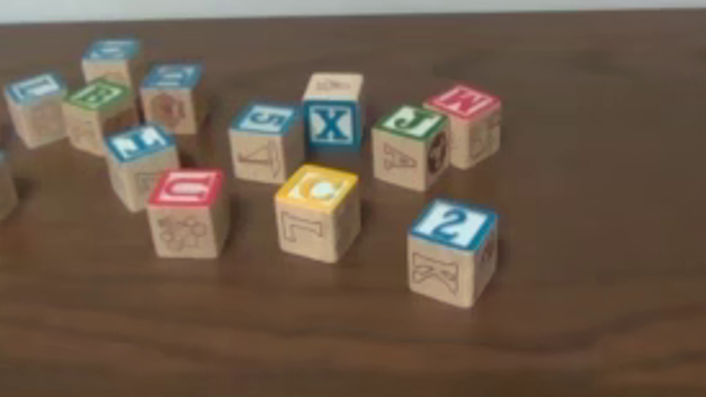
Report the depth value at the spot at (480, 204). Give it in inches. 16.3 inches.
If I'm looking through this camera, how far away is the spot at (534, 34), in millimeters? 567 millimeters.
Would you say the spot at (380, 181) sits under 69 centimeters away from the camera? Yes.
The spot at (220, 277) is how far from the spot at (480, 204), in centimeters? 13.1 centimeters.
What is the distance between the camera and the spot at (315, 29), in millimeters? 593 millimeters.
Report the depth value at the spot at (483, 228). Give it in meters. 0.346 meters.
